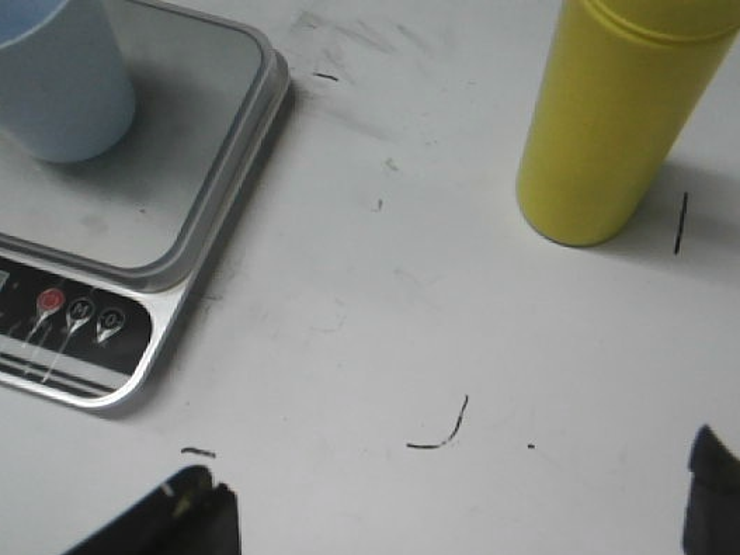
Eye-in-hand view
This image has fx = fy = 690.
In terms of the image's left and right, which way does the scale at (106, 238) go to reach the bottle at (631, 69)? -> Right
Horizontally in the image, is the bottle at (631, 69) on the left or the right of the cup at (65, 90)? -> Right
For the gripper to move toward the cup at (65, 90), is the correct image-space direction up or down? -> Up
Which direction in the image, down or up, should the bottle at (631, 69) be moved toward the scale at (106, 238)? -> Down
